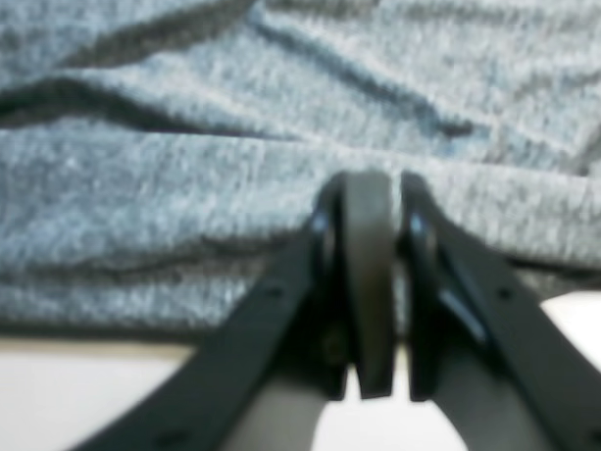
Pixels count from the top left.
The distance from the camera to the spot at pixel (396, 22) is 224 millimetres.
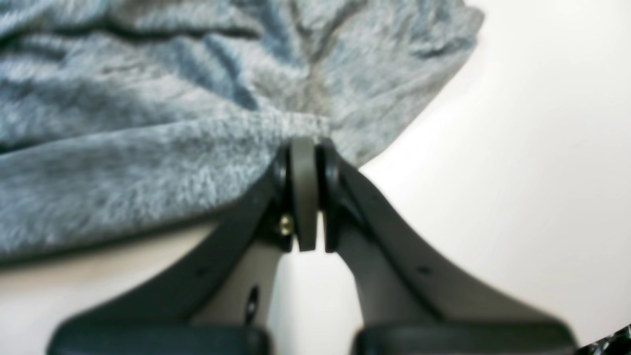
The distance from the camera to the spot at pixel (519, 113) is 199 millimetres.
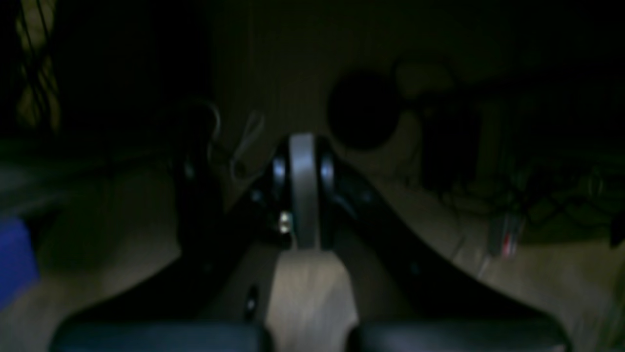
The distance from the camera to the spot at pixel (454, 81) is 498 millimetres.
